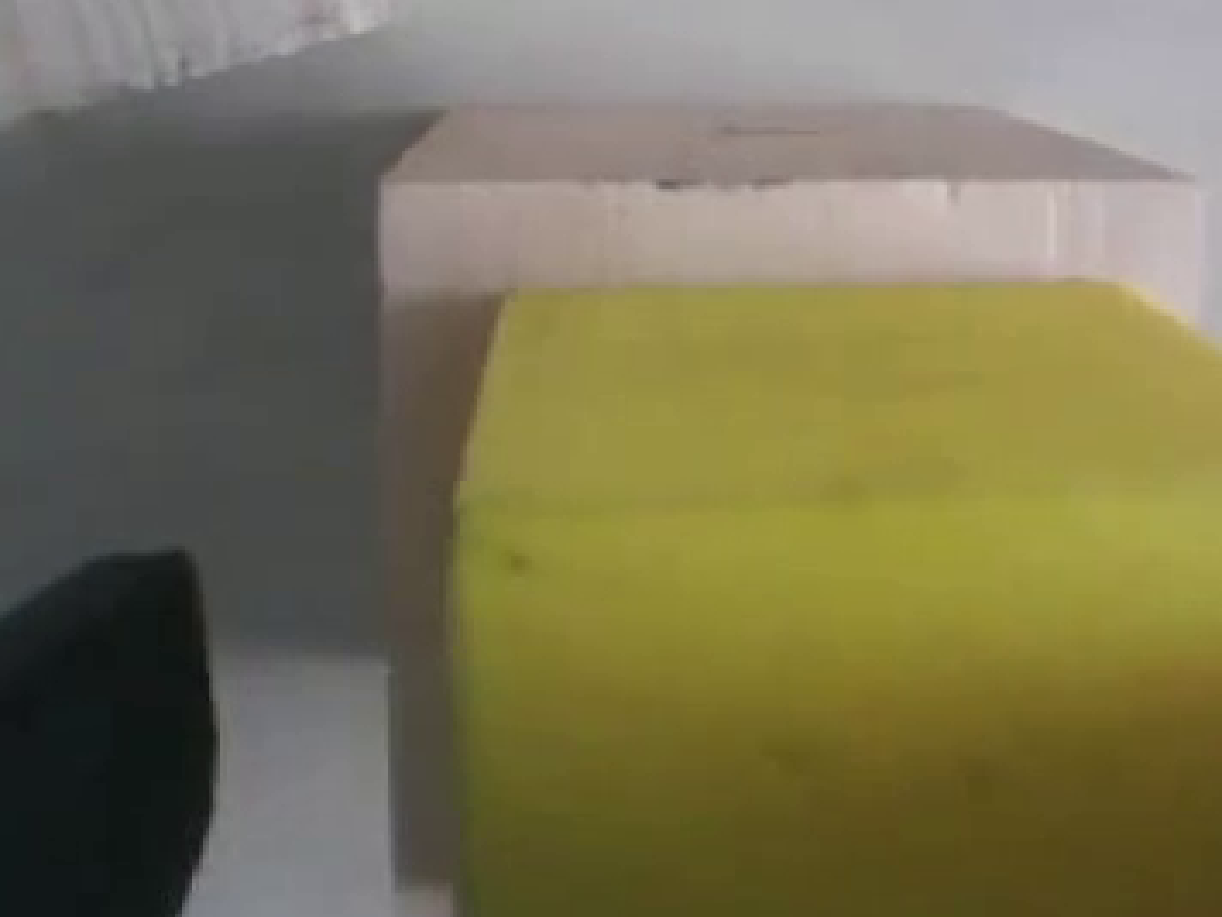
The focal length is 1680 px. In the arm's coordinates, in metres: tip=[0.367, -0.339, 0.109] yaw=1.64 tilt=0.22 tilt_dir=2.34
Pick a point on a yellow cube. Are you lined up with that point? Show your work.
Yellow cube: pixel (925, 640)
Spot straight below the gripper: (861, 690)
Gap right in the picture ≈ 0.001 m
Gap up in the picture ≈ 0.012 m
Picture right, in the arm's axes = (cos(yaw), sin(yaw)) = (cos(1.64), sin(1.64)) = (-0.069, 0.998)
Picture up, in the arm's axes = (-sin(yaw), cos(yaw)) = (-0.998, -0.069)
Move = gap right · picture right + gap up · picture up = 0.001 · (-0.069, 0.998) + 0.012 · (-0.998, -0.069) = (-0.012, 0.000) m
Goal = tip + move = (0.367, -0.339) + (-0.012, 0.000) = (0.355, -0.339) m
Distance to move = √((-0.012)² + 0.000²) = 0.012 m
Lined up (within 0.02 m)? 0.012 < 0.02, so yes
